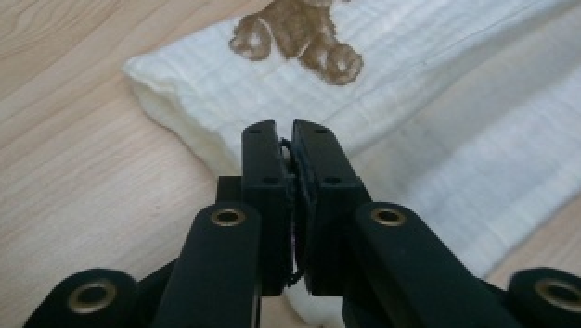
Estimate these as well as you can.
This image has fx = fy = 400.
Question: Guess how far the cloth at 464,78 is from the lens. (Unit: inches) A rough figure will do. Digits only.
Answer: 8

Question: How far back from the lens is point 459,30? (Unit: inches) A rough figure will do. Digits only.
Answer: 8

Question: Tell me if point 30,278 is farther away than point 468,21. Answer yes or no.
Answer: no

